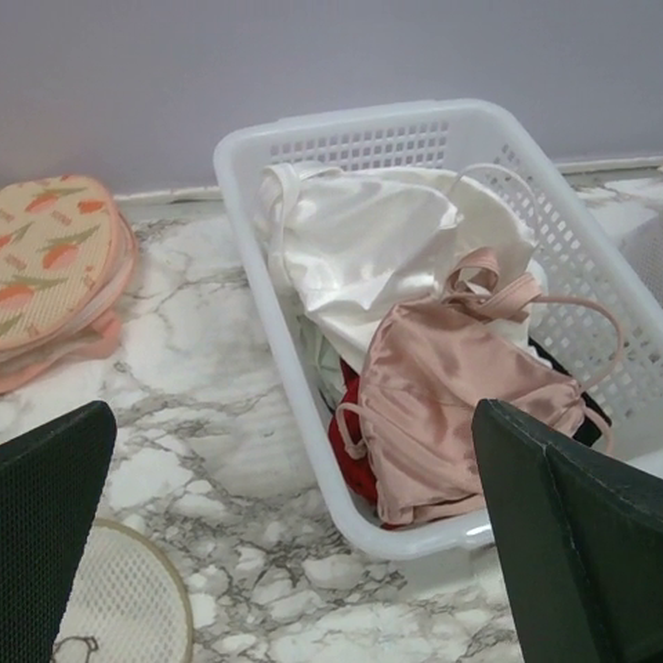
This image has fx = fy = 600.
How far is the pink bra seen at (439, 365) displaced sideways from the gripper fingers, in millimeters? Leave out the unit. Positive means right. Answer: 84
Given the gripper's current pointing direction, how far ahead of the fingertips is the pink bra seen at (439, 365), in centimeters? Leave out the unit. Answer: 15.0
